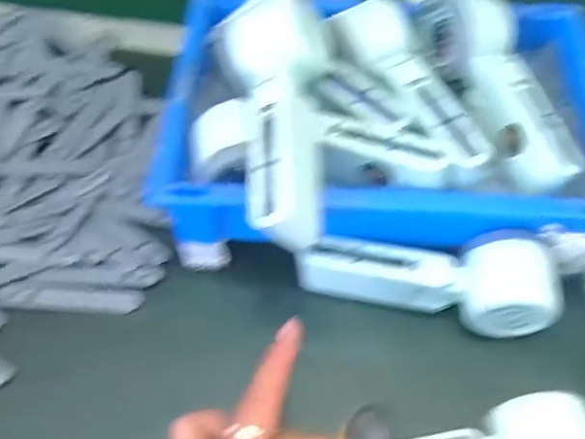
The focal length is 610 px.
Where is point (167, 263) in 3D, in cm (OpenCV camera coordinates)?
(-9.0, 3.2, 44.9)

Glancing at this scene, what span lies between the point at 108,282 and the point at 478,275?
25.5cm

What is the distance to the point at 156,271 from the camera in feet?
1.458

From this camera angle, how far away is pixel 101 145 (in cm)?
50.8

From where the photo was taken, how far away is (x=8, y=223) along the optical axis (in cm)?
46.1

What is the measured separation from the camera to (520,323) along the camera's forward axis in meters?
0.389

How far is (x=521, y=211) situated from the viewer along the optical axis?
38.8cm

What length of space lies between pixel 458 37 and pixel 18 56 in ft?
1.278

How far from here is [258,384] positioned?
1.063 feet

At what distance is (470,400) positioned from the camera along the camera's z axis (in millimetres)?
405

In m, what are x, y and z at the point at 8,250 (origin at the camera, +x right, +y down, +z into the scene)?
(-0.204, 0.022, 0.451)

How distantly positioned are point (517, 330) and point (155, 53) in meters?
0.391

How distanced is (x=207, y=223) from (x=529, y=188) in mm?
217

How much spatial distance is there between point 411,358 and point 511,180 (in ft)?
0.462

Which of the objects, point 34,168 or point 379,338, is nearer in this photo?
point 379,338

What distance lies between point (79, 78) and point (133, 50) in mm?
57

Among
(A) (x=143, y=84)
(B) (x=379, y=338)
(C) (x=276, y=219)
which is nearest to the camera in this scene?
(C) (x=276, y=219)

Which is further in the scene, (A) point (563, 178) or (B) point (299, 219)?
(A) point (563, 178)

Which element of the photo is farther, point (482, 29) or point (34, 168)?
point (34, 168)

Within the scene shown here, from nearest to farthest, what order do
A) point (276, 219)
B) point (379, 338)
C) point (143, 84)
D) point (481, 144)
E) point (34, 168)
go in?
point (276, 219)
point (481, 144)
point (379, 338)
point (34, 168)
point (143, 84)

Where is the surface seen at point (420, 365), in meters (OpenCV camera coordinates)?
(0.088, 0.101, 0.417)

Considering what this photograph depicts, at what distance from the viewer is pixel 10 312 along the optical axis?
0.427 meters

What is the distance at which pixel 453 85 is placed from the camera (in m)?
0.459
